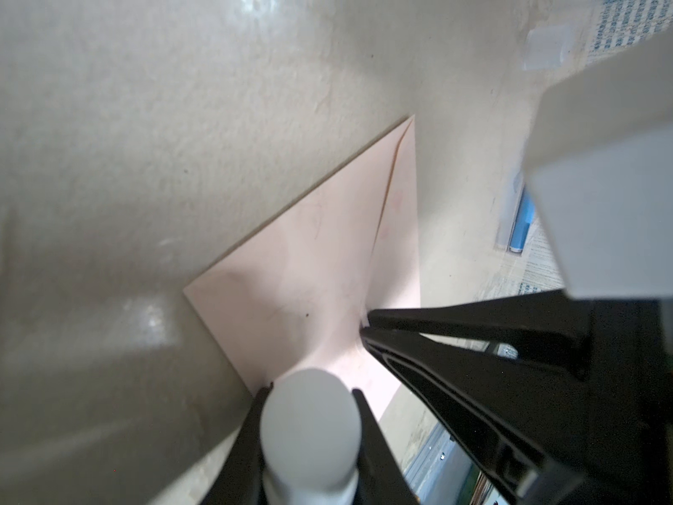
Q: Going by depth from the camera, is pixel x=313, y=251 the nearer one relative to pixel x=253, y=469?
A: no
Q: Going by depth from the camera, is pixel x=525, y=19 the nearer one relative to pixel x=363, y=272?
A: no
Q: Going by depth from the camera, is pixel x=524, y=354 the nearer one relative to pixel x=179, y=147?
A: no
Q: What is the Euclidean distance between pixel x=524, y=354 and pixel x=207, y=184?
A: 12.3 cm
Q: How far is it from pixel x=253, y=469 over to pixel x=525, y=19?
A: 29.1 cm
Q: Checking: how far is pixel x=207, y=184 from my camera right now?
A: 6.5 cm
